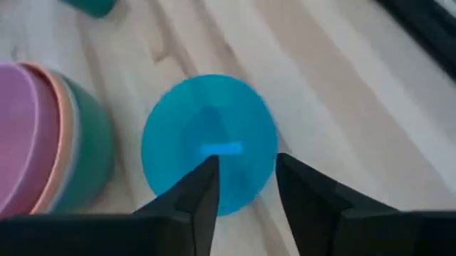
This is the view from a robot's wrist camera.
How far should I advance the hand so its fingertips are level with the blue bowl near 209,119? I need it in cm. Digits only.
Answer: 11.9
How much should the hand move in the plane perpendicular to the gripper's axis to point right at the orange bowl near 38,71? I need it in cm. Digits only. Positive means left and down.
Answer: 17.1, -3.3
Would you need to slide right to line up with the blue bowl near 209,119?
Answer: Nope
What's the range from the camera to the orange bowl near 38,71? I need it in cm. Digits only.
Answer: 19.4
